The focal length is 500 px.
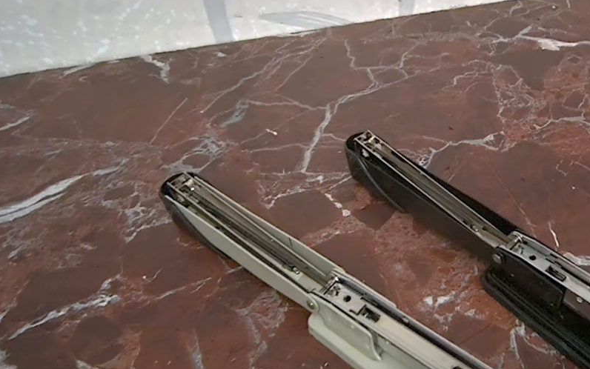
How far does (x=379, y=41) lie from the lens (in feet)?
1.65

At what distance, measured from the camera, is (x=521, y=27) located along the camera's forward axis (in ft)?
1.57

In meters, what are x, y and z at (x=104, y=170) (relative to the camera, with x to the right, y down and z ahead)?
(-0.134, -0.011, 0.439)

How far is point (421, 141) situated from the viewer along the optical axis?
15.27 inches

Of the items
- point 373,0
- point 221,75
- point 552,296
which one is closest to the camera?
point 552,296

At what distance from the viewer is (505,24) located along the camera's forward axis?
0.49 meters

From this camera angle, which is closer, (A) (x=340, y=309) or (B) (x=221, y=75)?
(A) (x=340, y=309)

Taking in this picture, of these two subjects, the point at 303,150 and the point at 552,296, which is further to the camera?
the point at 303,150

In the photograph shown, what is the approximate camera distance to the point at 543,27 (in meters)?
0.47

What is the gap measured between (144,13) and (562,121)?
43.3cm

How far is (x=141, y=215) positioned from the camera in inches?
15.53

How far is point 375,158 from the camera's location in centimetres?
34.4

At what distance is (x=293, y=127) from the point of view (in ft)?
1.42

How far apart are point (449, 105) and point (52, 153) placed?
1.040 feet

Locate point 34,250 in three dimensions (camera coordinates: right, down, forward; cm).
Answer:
(-15.9, 3.9, 39.2)

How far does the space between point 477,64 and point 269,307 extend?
284 millimetres

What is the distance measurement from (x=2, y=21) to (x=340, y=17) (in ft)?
1.05

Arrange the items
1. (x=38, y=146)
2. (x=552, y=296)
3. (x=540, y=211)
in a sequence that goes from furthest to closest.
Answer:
(x=38, y=146)
(x=540, y=211)
(x=552, y=296)

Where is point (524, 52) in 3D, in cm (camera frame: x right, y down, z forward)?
(22.1, -12.2, 44.7)

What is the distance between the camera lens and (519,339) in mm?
257

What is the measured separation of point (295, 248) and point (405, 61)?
24.2 centimetres

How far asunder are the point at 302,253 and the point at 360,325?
0.06 metres

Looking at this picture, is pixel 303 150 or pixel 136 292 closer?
pixel 136 292
